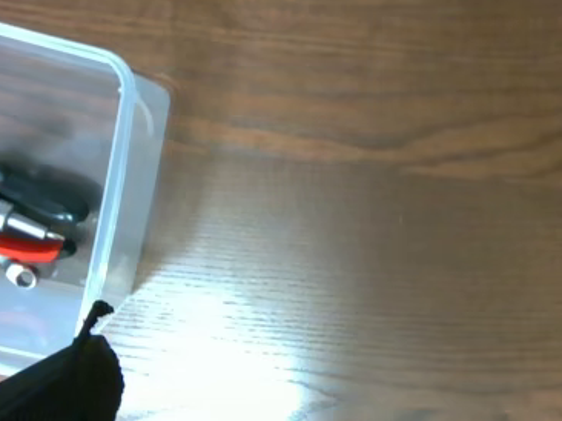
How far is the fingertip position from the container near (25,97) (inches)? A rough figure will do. 14 in
